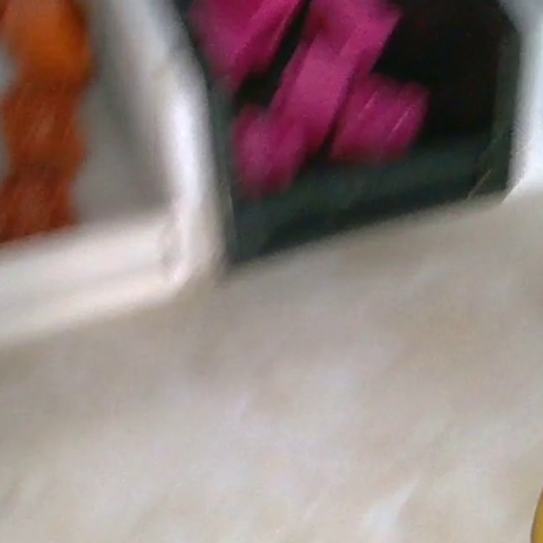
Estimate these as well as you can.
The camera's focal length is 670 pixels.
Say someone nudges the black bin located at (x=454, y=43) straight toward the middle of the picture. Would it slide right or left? left
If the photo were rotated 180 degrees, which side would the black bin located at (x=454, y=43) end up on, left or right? left
